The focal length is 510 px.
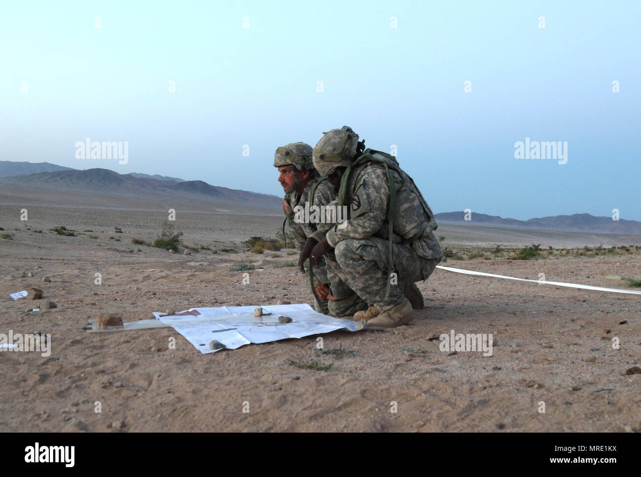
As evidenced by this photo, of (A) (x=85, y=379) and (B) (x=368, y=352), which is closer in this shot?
(A) (x=85, y=379)

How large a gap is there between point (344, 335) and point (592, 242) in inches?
2914

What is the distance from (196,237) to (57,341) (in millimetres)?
26259

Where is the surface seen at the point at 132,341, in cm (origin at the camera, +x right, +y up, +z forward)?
(-134, -74, 365)

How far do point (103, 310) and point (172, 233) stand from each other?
16.8 m

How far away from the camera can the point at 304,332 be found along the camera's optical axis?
394 centimetres

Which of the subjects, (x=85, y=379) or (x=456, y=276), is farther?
(x=456, y=276)

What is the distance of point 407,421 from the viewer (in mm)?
2385

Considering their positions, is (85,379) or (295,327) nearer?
(85,379)

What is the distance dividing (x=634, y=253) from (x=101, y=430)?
47.7ft

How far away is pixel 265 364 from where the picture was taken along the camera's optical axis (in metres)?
3.25

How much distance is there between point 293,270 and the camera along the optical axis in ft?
28.6

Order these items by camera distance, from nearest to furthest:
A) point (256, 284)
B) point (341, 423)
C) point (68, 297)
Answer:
point (341, 423)
point (68, 297)
point (256, 284)

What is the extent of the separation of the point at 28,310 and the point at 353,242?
3023mm

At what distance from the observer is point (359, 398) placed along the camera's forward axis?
2.62 metres

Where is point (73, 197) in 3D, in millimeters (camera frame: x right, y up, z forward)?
(-35162, 5890, 72562)

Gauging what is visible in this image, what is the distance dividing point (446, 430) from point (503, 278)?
19.2 ft

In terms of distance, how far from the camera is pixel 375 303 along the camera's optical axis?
14.2 ft

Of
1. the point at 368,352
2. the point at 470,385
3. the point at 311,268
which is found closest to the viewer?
the point at 470,385

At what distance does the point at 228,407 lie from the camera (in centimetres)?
251

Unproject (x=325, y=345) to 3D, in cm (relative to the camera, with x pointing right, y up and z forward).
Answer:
(3, -79, 379)

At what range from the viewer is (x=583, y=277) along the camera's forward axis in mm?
7895

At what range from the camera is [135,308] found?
496 cm
